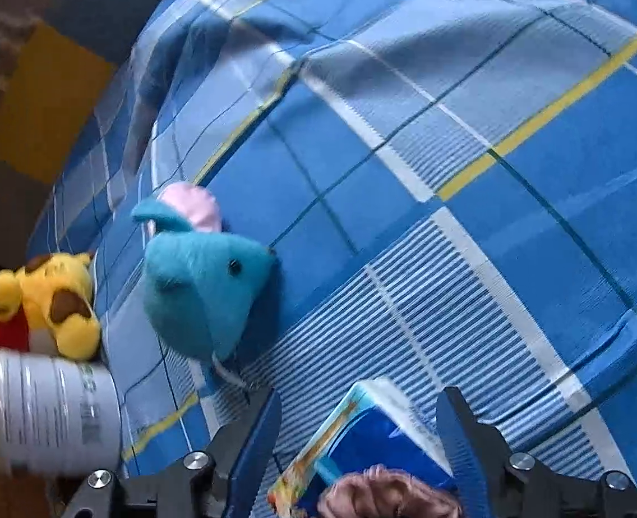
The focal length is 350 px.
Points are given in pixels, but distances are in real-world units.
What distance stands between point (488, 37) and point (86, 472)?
0.472 meters

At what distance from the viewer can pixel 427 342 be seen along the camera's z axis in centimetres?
12.9

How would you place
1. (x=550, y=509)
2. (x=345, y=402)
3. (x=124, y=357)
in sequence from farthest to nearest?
(x=124, y=357), (x=345, y=402), (x=550, y=509)

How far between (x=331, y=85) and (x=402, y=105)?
0.190ft

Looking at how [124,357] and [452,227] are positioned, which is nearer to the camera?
[452,227]

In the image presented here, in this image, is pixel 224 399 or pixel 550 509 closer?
pixel 550 509

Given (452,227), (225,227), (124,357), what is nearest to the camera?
(452,227)

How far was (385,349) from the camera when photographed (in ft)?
0.456

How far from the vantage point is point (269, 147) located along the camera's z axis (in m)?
0.225

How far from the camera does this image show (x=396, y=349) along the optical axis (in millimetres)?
136

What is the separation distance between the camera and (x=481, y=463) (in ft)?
0.215

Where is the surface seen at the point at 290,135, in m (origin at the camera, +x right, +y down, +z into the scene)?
(-0.020, -0.081, 0.217)

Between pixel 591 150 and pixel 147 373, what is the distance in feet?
1.065

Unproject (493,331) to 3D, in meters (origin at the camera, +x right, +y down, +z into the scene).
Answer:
(0.065, 0.026, 0.114)

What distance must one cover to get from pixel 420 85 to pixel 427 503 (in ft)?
0.634

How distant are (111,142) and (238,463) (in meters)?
0.676

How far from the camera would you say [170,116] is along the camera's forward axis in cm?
37.0

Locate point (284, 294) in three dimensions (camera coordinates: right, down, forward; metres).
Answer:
(-0.018, 0.019, 0.182)

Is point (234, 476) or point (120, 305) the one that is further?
point (120, 305)

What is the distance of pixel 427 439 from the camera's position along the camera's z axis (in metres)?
0.101

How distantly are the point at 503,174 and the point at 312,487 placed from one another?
0.149m

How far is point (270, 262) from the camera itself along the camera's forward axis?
18.7 cm

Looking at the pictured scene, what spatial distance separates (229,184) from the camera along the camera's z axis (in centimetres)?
24.1
